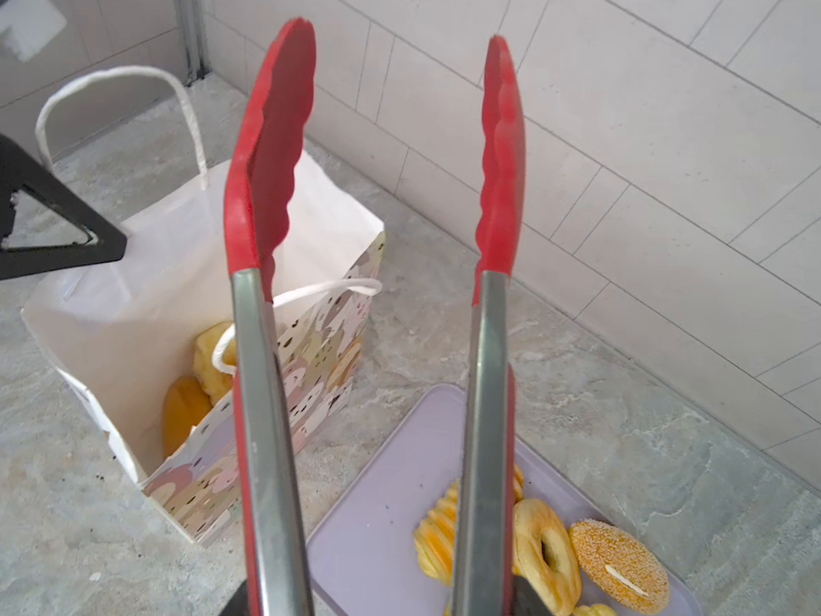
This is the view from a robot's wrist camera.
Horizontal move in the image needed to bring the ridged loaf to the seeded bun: right.
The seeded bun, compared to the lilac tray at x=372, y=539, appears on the right side in the image.
